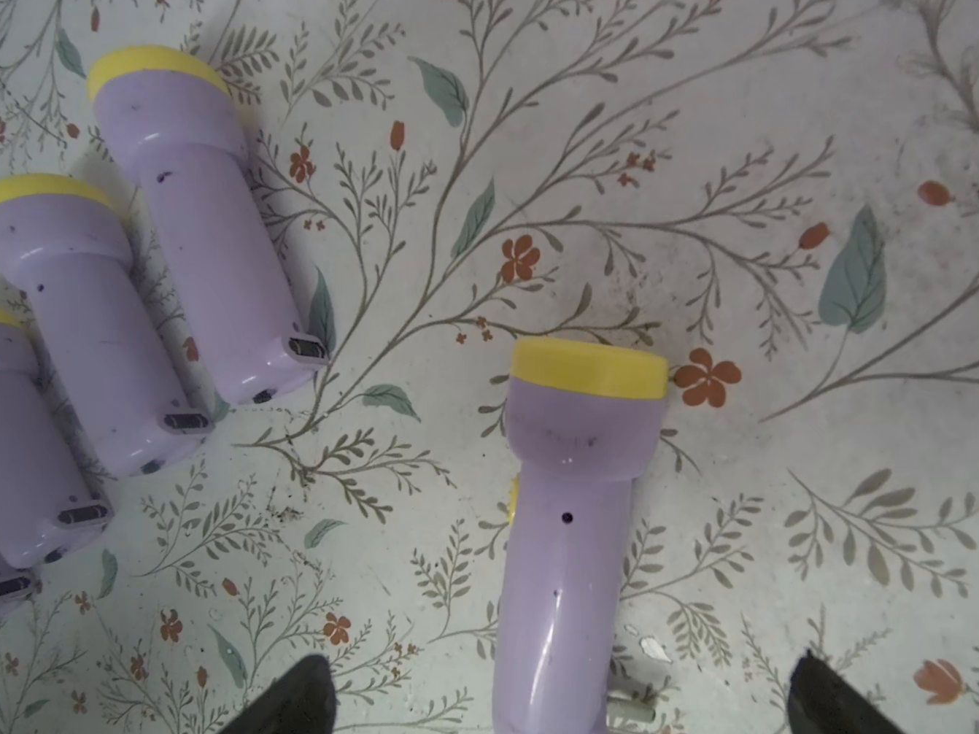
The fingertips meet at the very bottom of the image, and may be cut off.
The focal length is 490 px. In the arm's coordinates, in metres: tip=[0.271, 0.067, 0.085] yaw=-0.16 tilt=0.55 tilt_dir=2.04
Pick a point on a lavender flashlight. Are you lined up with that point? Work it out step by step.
Lavender flashlight: pixel (167, 116)
Spot straight below the gripper: (625, 589)
Offset right in the image ≈ -0.165 m
Offset up in the image ≈ 0.146 m
Image right, in the arm's axes = (cos(yaw), sin(yaw)) = (cos(-0.16), sin(-0.16)) = (0.987, -0.159)
Image up, in the arm's axes = (-sin(yaw), cos(yaw)) = (0.159, 0.987)
Move = offset right * image right + offset up * image up = -0.165 * (0.987, -0.159) + 0.146 * (0.159, 0.987) = (-0.140, 0.170) m
Target = tip + move = (0.271, 0.067) + (-0.140, 0.170) = (0.131, 0.237) m
Distance to move = sqrt((-0.140)^2 + 0.170^2) = 0.220 m
Lined up (within 0.02 m)? 0.220 >= 0.02, so no
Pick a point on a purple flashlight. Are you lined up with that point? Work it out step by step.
Purple flashlight: pixel (50, 228)
Spot straight below the gripper: (625, 589)
Offset right in the image ≈ -0.240 m
Offset up in the image ≈ 0.116 m
Image right, in the arm's axes = (cos(yaw), sin(yaw)) = (cos(-0.16), sin(-0.16)) = (0.987, -0.159)
Image up, in the arm's axes = (-sin(yaw), cos(yaw)) = (0.159, 0.987)
Move = offset right * image right + offset up * image up = -0.240 * (0.987, -0.159) + 0.116 * (0.159, 0.987) = (-0.218, 0.153) m
Target = tip + move = (0.271, 0.067) + (-0.218, 0.153) = (0.053, 0.220) m
Distance to move = sqrt((-0.218)^2 + 0.153^2) = 0.266 m
Lined up (within 0.02 m)? 0.266 >= 0.02, so no
